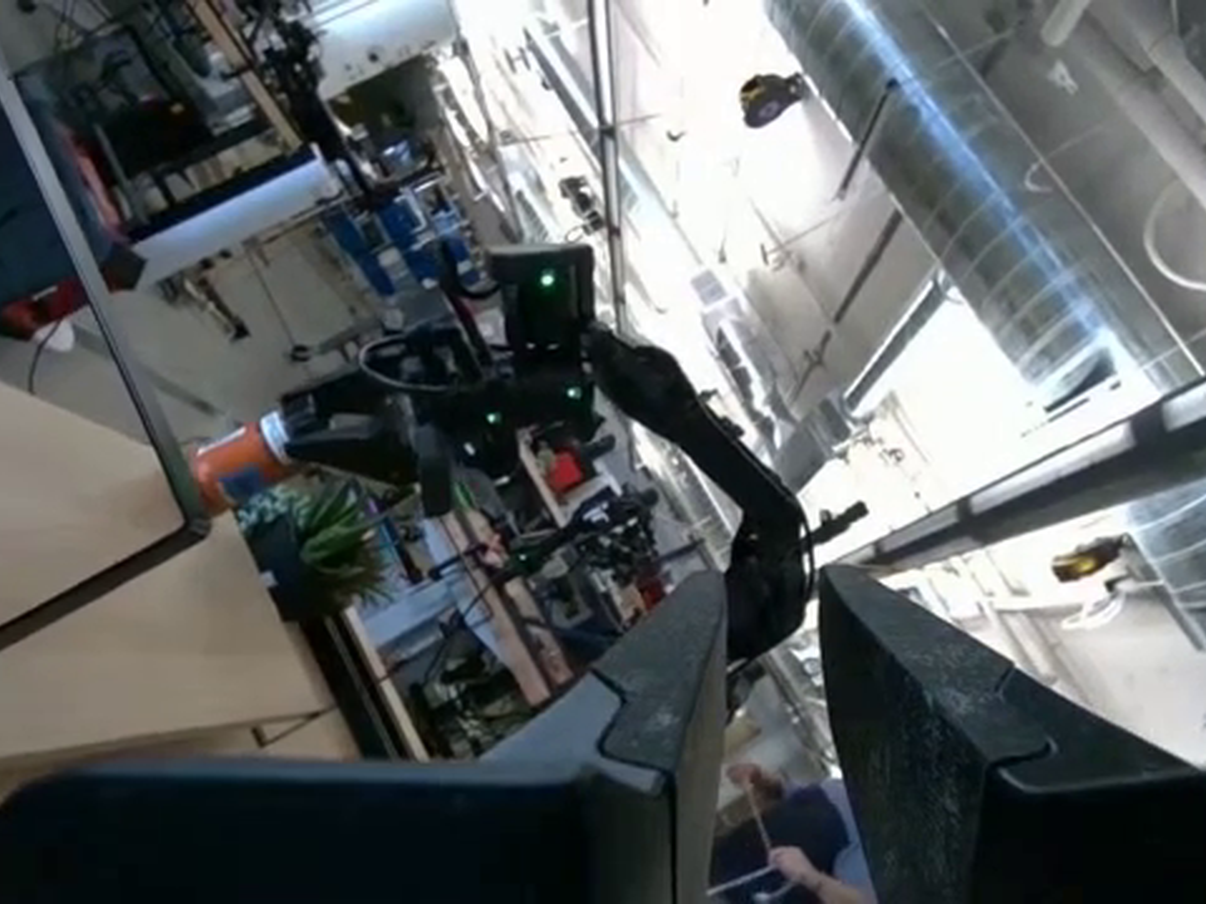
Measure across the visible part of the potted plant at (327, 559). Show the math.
Actual size ≈ 10.4 cm
Opposite edges: (304, 491), (344, 607)
Apparent size = √((344 - 304)² + (607 - 491)²) = 123 px
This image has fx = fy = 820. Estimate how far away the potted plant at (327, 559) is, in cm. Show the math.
Distance from the camera = focal length × actual size / apparent size = 820 × 10.4 / 123 = 69.3 cm
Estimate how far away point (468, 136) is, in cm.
418.2
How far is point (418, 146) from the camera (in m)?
4.094
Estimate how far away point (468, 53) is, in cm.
411.9
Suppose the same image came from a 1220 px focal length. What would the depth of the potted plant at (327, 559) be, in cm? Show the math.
Distance from the camera = focal length × actual size / apparent size = 1220 × 10.4 / 123 = 103.2 cm
